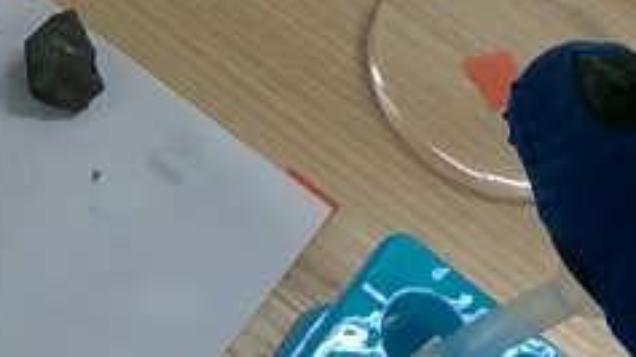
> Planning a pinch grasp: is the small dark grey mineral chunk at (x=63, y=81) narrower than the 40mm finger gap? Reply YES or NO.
YES.
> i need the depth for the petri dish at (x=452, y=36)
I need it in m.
0.349m.
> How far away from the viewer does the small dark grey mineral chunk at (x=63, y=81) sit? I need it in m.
0.301m.
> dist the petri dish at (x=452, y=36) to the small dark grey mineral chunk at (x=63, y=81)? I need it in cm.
13.3cm.
